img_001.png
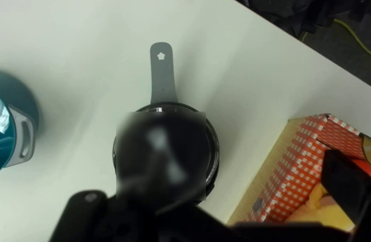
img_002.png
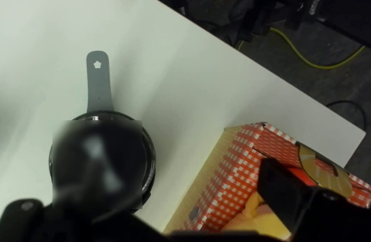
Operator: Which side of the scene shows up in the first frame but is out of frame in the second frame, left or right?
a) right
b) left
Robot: b)
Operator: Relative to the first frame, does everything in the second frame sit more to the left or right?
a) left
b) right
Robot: a)
